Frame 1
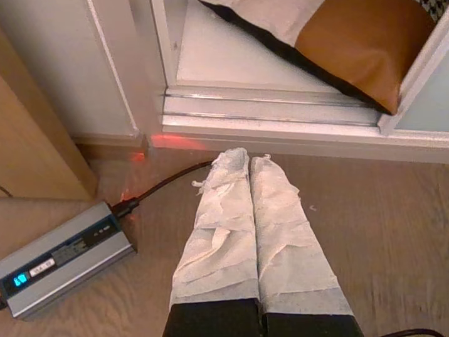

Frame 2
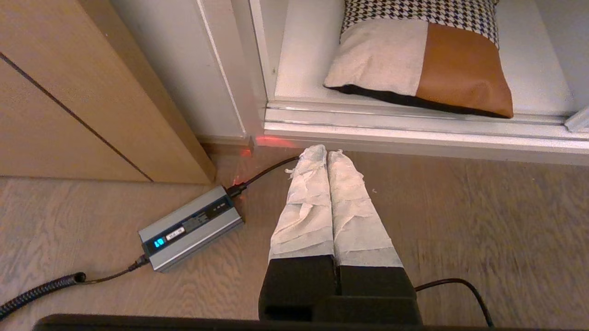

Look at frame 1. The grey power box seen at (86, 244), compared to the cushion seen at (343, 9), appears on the left side in the image.
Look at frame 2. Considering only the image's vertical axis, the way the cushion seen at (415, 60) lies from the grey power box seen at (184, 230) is up.
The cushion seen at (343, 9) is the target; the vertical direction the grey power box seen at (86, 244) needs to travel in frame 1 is up.
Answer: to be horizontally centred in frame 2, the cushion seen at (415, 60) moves left.
